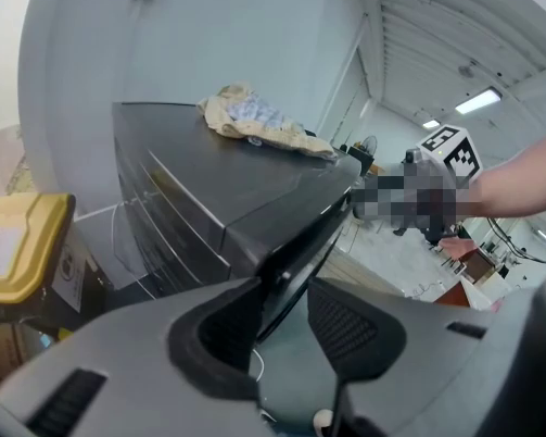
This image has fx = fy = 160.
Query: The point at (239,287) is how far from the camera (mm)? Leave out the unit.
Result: 88
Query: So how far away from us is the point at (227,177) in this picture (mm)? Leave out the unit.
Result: 152
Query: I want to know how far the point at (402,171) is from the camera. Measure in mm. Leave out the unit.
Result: 205
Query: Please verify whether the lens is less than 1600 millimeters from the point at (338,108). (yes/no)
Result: No.
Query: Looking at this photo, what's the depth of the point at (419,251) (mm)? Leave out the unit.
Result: 2464
